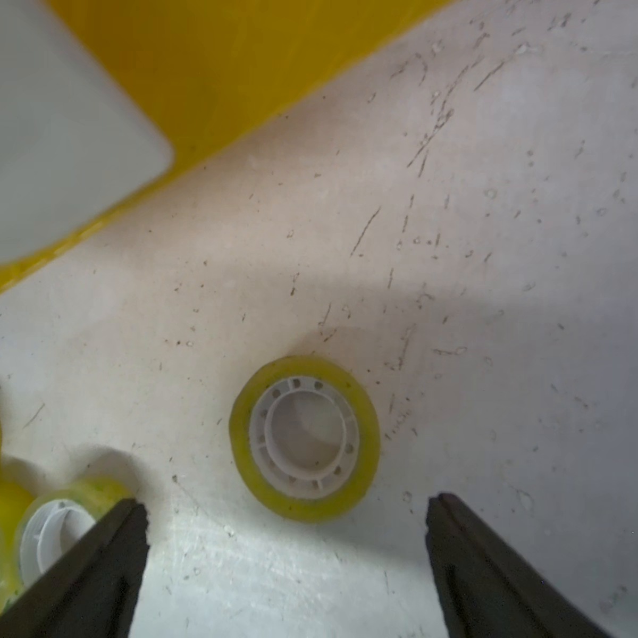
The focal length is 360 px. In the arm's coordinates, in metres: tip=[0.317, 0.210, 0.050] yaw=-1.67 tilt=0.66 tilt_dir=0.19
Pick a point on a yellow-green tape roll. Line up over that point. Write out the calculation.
Yellow-green tape roll: pixel (305, 437)
Spot straight below the gripper: (298, 492)
Offset right in the picture: about 0.000 m
Offset up in the picture: about 0.014 m
Picture right, in the arm's axes = (cos(yaw), sin(yaw)) = (cos(-1.67), sin(-1.67)) = (-0.099, -0.995)
Picture up, in the arm's axes = (-sin(yaw), cos(yaw)) = (0.995, -0.099)
Move = offset right * picture right + offset up * picture up = 0.000 * (-0.099, -0.995) + 0.014 * (0.995, -0.099) = (0.014, -0.001) m
New position = tip + move = (0.317, 0.210) + (0.014, -0.001) = (0.331, 0.209) m
Distance to move = sqrt(0.014^2 + (-0.001)^2) = 0.014 m
Lined up before the move (within 0.02 m)? 0.014 < 0.02, so yes
